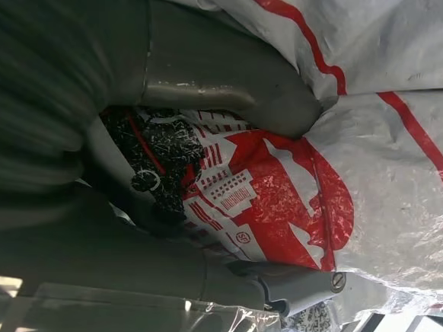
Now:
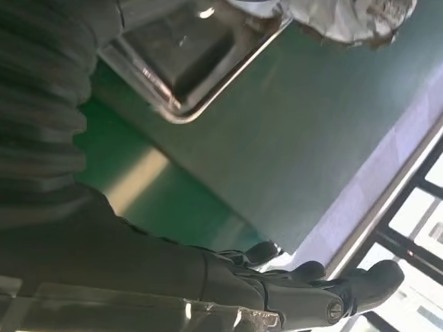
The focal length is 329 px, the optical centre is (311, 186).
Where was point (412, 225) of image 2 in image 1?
out of view
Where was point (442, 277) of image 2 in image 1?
out of view
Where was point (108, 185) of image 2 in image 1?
hidden
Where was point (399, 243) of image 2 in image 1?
out of view
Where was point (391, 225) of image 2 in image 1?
out of view
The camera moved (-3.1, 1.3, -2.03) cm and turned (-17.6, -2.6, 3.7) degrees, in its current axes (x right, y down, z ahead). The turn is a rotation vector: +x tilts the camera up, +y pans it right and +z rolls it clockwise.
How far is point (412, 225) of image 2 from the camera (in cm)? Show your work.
In image 1: out of view, so can't triangulate
Depth by eye: about 263.6 cm
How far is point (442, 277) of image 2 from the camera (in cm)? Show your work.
In image 1: out of view, so can't triangulate
Depth by eye: about 238.6 cm
